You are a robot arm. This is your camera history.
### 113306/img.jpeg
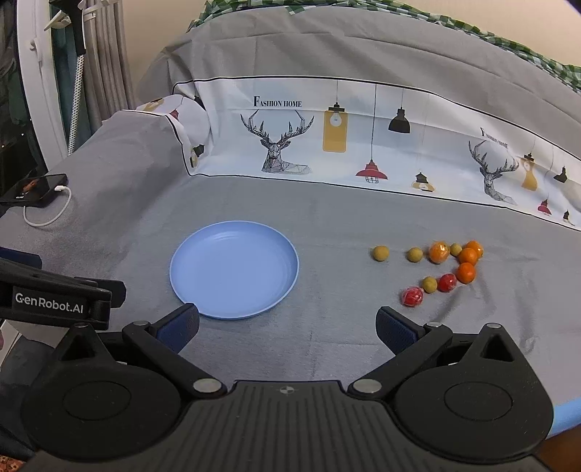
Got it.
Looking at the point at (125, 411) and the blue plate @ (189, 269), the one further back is the blue plate @ (189, 269).
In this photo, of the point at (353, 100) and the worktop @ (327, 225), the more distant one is the point at (353, 100).
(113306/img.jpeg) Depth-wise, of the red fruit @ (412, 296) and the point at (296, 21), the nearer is the red fruit @ (412, 296).
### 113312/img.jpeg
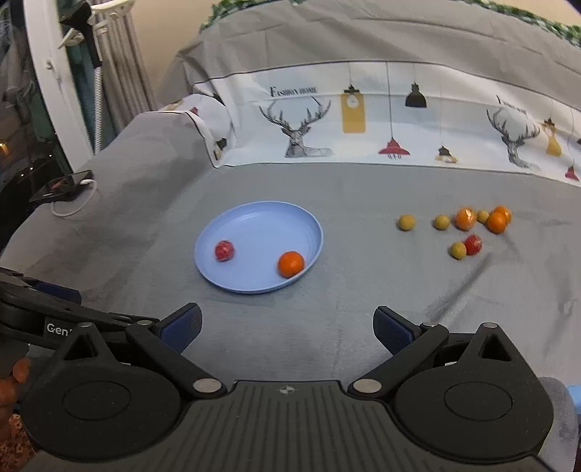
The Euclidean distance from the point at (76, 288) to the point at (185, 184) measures 344 millimeters.
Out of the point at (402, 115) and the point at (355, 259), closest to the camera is the point at (355, 259).
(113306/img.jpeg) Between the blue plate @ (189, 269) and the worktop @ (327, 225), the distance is 268 millimeters.
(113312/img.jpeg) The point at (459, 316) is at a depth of 277 millimeters.
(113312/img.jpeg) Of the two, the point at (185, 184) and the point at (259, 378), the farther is the point at (185, 184).
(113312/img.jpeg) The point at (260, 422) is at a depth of 46 millimeters.
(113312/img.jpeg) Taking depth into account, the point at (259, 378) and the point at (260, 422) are 271 millimeters apart.
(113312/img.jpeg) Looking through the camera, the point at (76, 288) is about 316 millimeters away.
